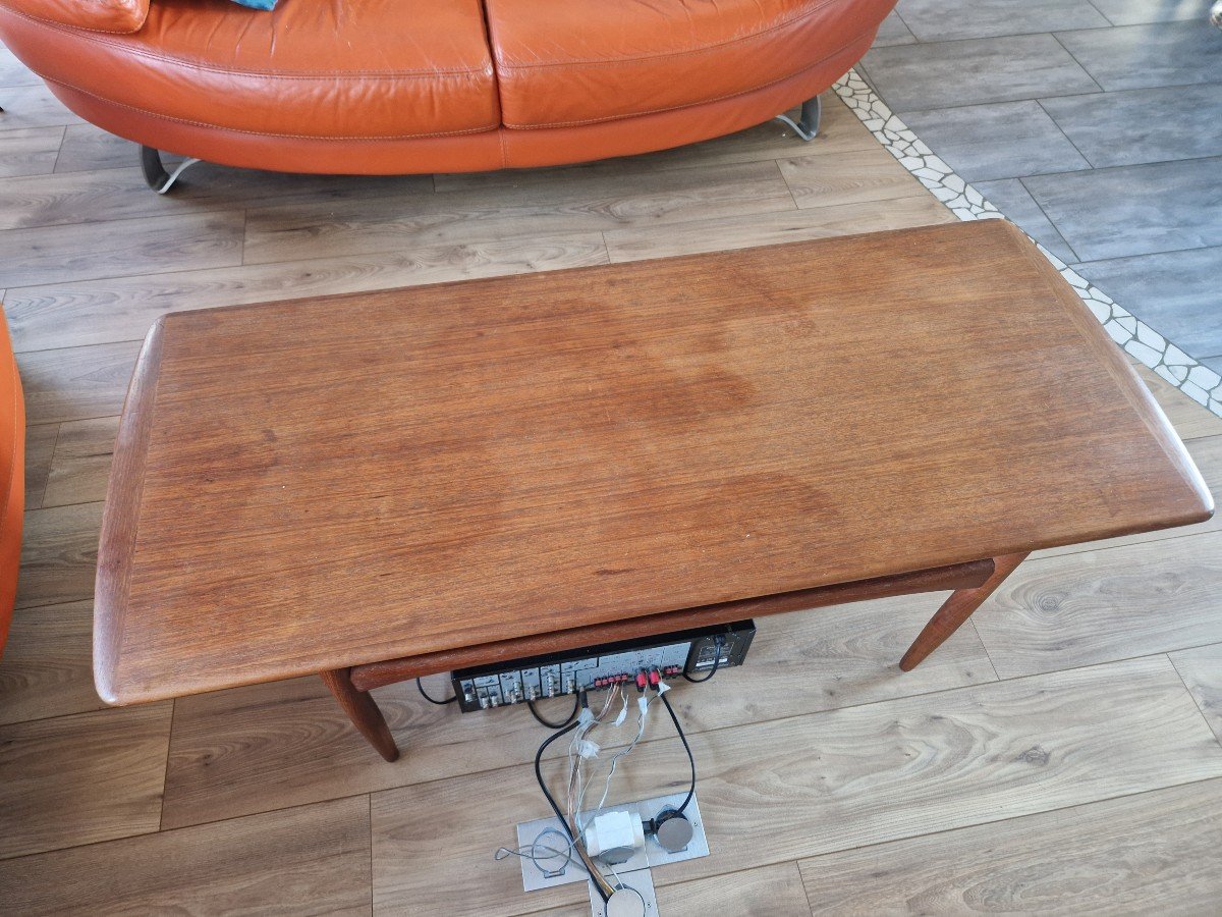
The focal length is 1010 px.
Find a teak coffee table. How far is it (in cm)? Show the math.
Location: (607, 461)
Edges: (103, 530), (1147, 392)
Apparent span = sqrt((1147 - 103)^2 + (530 - 392)^2) = 1053 px
Real span ≈ 143.7 cm
Distance = focal length * real span / apparent span = 1010 * 143.7 / 1053 = 137.8 cm
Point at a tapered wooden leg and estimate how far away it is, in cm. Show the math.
Location: (957, 611)
Edges: (899, 666), (1025, 554)
Apparent span = sqrt((1025 - 899)^2 + (666 - 554)^2) = 169 px
Real span ≈ 26.5 cm
Distance = focal length * real span / apparent span = 1010 * 26.5 / 169 = 158.4 cm
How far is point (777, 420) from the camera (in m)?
1.41
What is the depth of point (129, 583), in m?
1.25
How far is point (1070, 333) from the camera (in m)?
1.51
